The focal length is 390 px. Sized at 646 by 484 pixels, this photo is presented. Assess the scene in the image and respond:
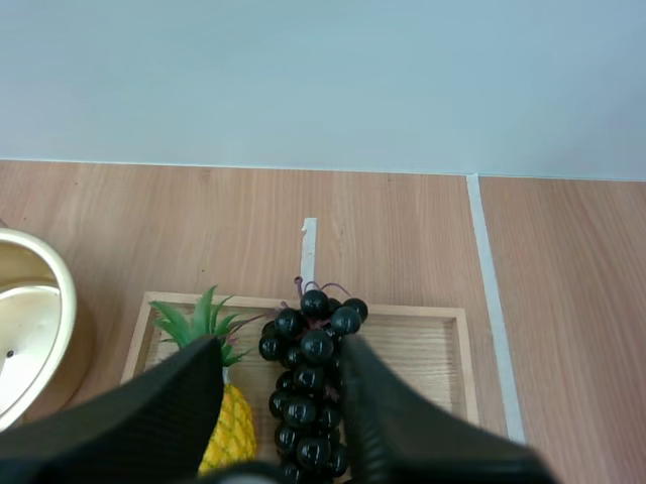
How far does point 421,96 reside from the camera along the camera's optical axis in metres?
0.316

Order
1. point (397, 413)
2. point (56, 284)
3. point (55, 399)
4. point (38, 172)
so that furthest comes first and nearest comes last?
point (38, 172)
point (56, 284)
point (55, 399)
point (397, 413)

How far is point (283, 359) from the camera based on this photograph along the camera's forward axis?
0.281 meters

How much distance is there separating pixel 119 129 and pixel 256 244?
16.8cm

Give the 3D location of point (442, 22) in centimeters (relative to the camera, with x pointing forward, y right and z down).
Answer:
(26.0, 7.7, -15.0)

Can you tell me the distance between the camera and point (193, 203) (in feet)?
1.270

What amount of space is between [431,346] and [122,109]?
33.2cm

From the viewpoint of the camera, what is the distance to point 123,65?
0.981ft

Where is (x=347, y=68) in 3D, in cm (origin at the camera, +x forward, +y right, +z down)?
(29.5, 1.5, -13.5)

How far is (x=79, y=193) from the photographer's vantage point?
15.45 inches

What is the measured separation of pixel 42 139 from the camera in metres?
0.380

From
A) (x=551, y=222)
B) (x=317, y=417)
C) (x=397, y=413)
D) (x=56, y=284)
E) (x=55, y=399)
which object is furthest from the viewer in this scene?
(x=551, y=222)

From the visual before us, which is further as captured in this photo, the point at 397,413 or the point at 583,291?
the point at 583,291

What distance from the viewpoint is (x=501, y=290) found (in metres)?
0.344

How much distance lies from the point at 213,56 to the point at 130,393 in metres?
0.276

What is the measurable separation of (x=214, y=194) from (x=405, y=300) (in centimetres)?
21.3

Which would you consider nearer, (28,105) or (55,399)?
(55,399)

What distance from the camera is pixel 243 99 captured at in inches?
12.84

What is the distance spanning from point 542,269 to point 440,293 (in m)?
0.099

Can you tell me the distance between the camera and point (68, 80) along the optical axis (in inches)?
12.36

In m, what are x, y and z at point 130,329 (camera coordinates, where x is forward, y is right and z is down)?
(0.328, -0.166, 0.071)

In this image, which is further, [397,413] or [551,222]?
[551,222]

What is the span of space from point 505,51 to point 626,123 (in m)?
0.147
